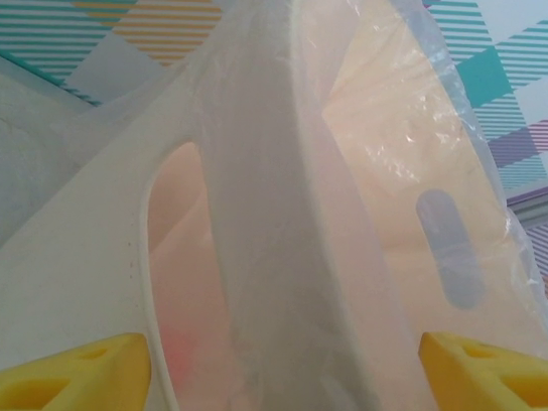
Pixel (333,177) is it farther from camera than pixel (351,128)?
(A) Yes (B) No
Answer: B
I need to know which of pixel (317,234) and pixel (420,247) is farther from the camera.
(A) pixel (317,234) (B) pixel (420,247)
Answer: B
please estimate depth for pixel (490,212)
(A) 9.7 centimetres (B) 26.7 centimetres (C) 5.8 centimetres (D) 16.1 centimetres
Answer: B
